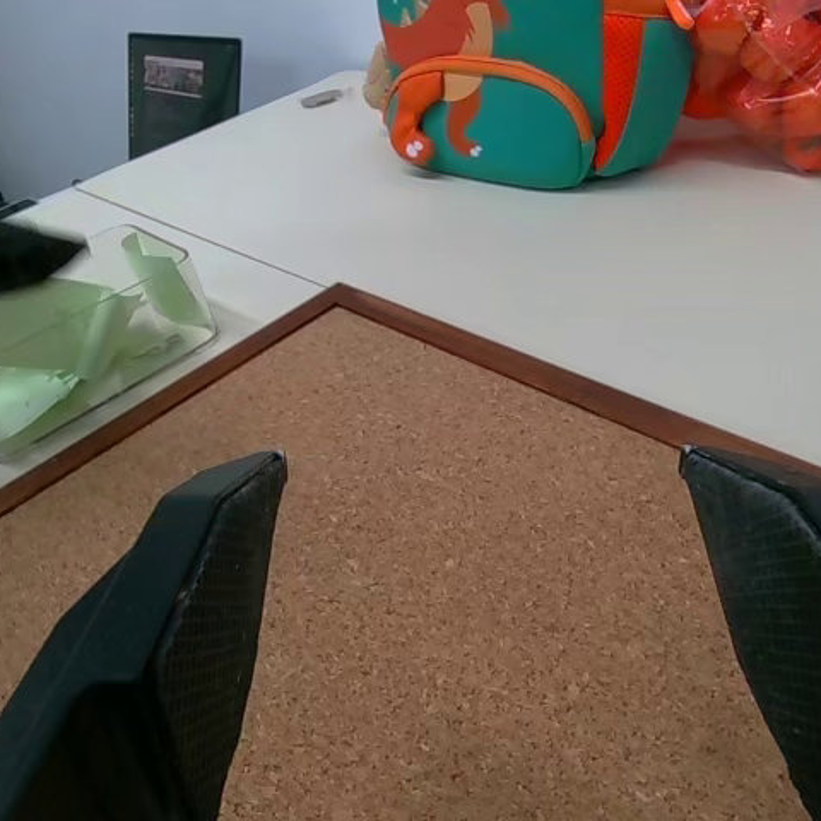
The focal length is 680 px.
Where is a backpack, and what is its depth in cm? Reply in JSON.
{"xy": [515, 93], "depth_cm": 44.9}
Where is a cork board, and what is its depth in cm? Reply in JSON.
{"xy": [496, 642], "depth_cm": 21.2}
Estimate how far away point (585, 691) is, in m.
0.195
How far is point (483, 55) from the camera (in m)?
0.456
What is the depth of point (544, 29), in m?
0.419
